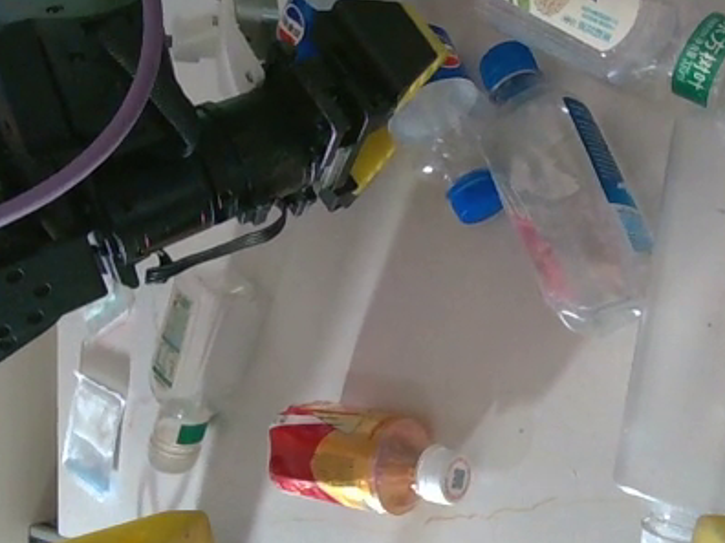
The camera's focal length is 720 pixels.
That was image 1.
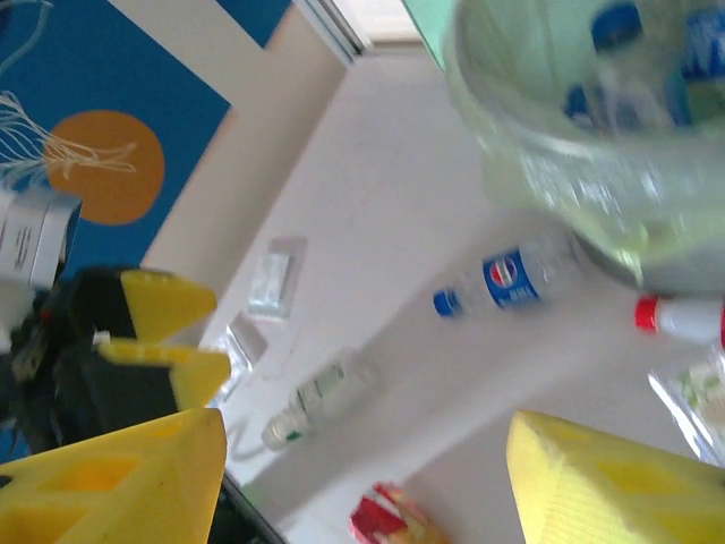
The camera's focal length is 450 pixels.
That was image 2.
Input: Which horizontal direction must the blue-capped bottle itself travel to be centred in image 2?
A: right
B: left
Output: B
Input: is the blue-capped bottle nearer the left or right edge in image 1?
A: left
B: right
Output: B
